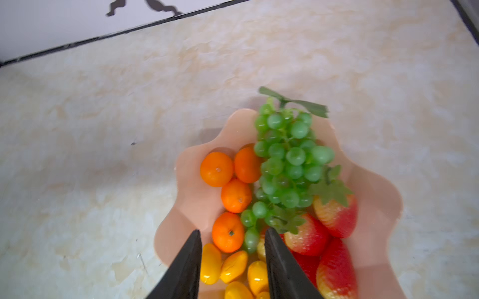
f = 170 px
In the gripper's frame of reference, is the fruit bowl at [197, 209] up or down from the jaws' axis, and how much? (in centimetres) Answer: Down 8.8 centimetres.
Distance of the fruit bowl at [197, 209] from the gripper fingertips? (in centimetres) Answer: Roughly 14.7 centimetres.
